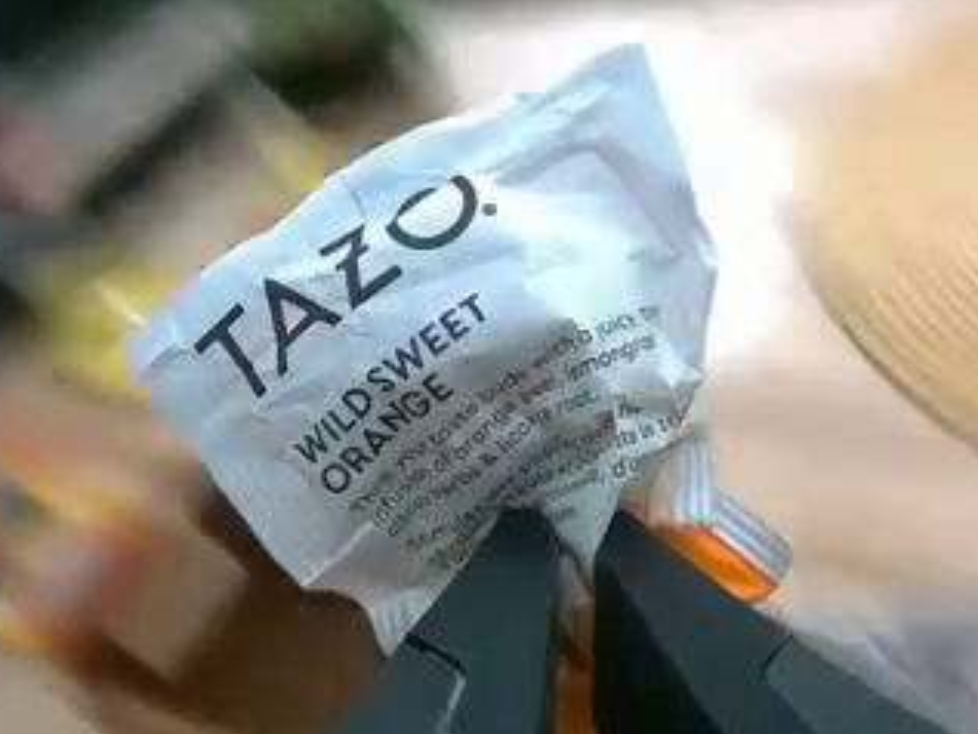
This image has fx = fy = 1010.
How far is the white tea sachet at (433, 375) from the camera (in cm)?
11.0
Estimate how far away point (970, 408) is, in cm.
30.0
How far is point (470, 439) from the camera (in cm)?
10.4
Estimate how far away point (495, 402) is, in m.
0.10
